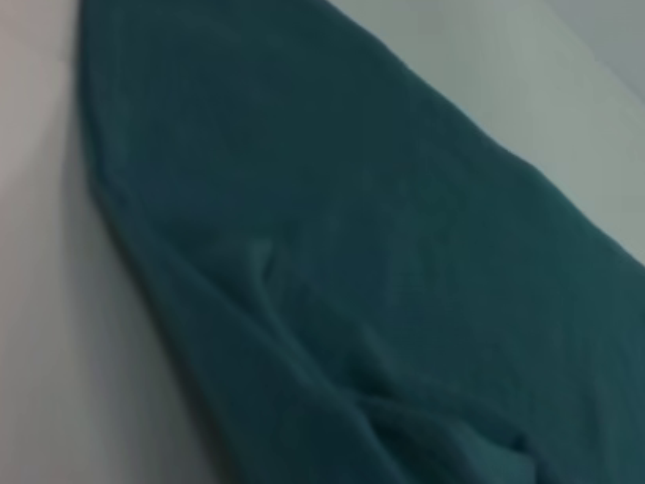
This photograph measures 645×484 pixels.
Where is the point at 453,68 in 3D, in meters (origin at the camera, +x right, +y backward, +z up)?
(0.085, -0.624, 0.113)

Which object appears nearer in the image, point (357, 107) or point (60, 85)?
point (60, 85)

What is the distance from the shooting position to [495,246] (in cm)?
49.8

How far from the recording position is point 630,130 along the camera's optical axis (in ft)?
3.002

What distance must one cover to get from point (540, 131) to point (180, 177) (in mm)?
421

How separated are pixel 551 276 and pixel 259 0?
22.2 cm

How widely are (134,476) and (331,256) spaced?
0.482 ft

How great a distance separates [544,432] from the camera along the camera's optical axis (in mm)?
418

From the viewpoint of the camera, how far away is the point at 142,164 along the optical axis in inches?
12.41

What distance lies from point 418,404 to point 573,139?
45.1cm

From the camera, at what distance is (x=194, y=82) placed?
37.0cm

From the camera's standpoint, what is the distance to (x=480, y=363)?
41.2 cm

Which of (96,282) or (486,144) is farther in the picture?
(486,144)

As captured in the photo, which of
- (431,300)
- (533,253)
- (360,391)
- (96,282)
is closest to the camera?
(96,282)

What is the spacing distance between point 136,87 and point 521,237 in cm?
26.6

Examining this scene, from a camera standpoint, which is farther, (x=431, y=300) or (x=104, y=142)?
(x=431, y=300)

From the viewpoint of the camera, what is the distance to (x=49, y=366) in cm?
24.5

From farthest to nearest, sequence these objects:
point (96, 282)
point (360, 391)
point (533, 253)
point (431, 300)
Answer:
point (533, 253) → point (431, 300) → point (360, 391) → point (96, 282)

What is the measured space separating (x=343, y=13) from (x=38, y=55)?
0.245 metres

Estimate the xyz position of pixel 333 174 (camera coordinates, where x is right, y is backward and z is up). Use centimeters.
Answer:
(0.5, -41.2, 2.9)

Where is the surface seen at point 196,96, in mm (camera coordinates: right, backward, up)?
(-47, -366, 55)

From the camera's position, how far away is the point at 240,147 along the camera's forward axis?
36.8 cm

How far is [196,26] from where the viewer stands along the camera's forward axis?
1.304 ft
